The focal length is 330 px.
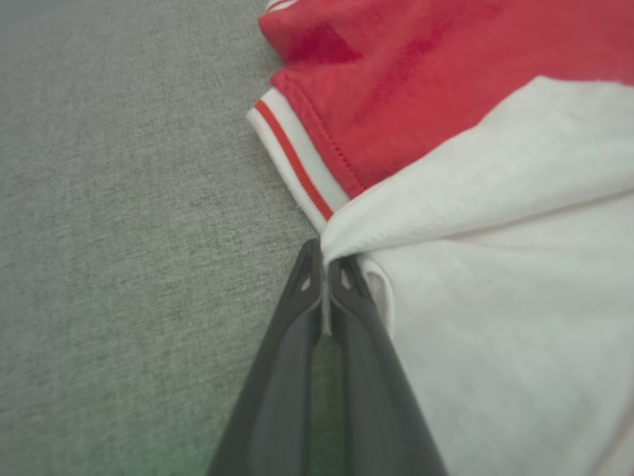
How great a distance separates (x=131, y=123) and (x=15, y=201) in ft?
0.162

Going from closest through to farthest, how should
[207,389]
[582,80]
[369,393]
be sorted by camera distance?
[369,393] < [207,389] < [582,80]

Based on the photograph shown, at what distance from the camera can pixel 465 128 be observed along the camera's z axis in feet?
0.332

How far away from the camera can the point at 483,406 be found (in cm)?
7.7

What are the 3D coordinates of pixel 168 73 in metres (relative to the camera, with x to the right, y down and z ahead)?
(-0.061, -0.068, 0.129)

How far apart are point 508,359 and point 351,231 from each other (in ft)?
0.166

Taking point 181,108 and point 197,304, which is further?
point 181,108

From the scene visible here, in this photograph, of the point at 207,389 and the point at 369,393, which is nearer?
the point at 369,393

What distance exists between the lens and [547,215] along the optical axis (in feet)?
0.304

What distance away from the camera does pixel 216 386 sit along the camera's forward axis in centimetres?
8.3

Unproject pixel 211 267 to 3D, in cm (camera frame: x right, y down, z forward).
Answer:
(-3.1, 0.9, 9.4)

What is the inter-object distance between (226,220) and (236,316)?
3.0cm

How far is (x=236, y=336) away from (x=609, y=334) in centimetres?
9.7

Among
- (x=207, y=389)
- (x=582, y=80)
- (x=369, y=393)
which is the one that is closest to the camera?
(x=369, y=393)

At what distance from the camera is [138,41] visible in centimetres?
14.1

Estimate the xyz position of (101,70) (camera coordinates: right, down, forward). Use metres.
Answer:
(-0.094, -0.073, 0.134)

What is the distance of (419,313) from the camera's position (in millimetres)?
85

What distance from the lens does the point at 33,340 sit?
0.298 ft

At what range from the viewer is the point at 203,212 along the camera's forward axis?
0.333 ft

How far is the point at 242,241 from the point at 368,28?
8.7cm

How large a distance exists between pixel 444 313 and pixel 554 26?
0.118 m

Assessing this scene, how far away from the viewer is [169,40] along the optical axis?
0.454 ft

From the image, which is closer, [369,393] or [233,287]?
[369,393]
